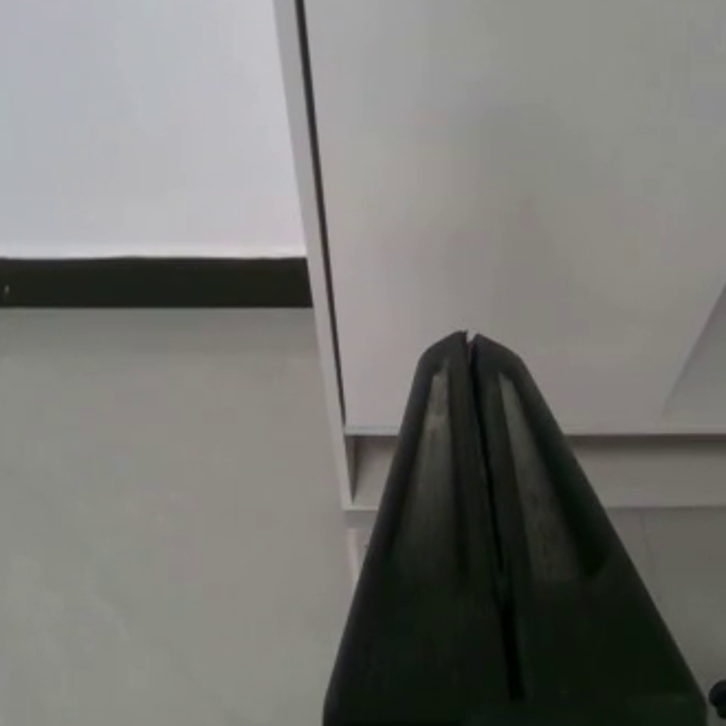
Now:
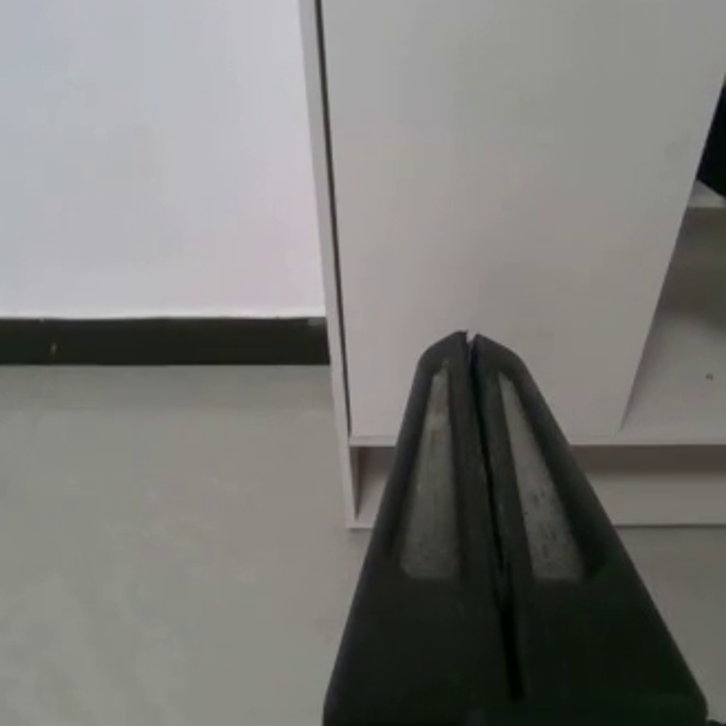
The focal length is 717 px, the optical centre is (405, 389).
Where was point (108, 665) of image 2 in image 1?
[82, 667]
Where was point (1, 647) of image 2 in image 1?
out of view
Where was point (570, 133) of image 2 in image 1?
[642, 80]
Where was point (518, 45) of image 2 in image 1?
out of view
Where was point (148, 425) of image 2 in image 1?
[118, 382]
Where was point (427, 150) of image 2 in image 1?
[448, 102]
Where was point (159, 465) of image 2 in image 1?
[132, 430]
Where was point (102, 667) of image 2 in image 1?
[75, 669]
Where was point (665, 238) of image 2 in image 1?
out of view
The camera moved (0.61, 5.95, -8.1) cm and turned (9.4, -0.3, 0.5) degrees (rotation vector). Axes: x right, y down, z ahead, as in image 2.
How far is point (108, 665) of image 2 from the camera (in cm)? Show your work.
Match in image 1: (82, 667)
Lens distortion: small
With the camera's turn undone = (82, 667) rotated by (-9.4, 0.3, -0.5) degrees = (63, 815)
Parallax in y = 815 - 665 = 150 px
Pixels from centre = 815 - 389 = 426 px
Depth = (focal length * move down - pixels from centre * move ahead) / parallax = (717 * 5.95 - 426 * (-8.1)) / 150 = (4266.15 - (-3450.6)) / 150 = 7716.75 / 150 = 51.4 cm
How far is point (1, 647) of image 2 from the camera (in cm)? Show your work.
Match in image 1: out of view, so can't triangulate
Depth by eye ~ 52.3 cm
